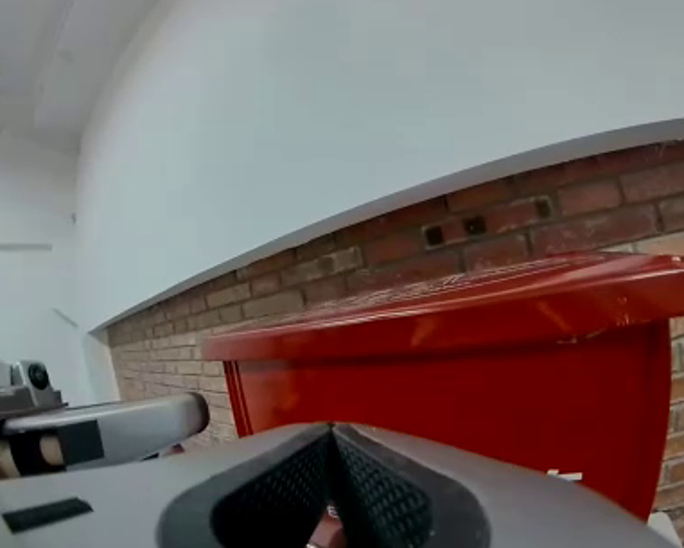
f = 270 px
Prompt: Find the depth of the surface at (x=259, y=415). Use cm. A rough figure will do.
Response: The camera is 21 centimeters from the surface at (x=259, y=415).

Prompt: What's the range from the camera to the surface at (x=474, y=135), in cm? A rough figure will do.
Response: Estimated at 32 centimeters.

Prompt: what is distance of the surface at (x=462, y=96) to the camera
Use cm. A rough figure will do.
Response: Roughly 32 centimeters.

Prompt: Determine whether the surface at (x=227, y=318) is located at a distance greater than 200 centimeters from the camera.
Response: no

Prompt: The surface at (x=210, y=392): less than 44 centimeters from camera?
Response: no

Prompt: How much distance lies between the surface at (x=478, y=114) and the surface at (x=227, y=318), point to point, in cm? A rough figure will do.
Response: It comes to 82 centimeters.

